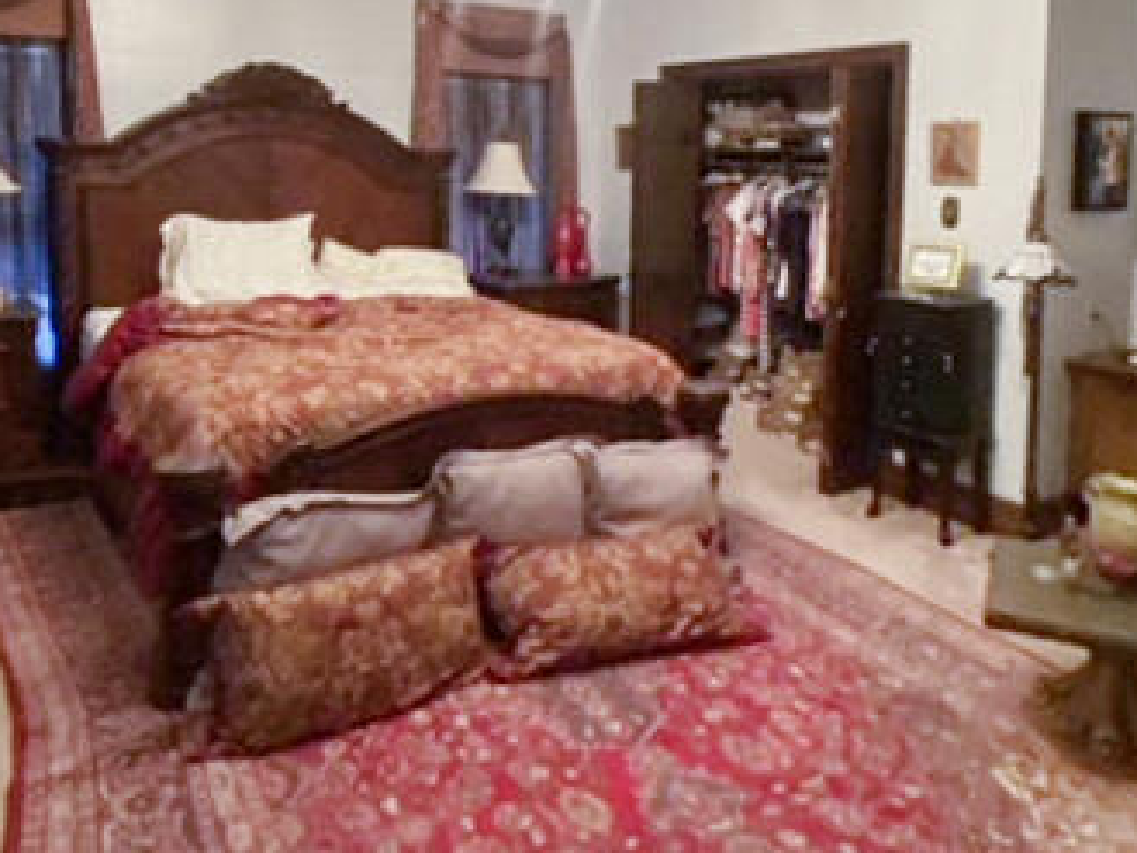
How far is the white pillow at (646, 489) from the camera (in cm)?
353.9
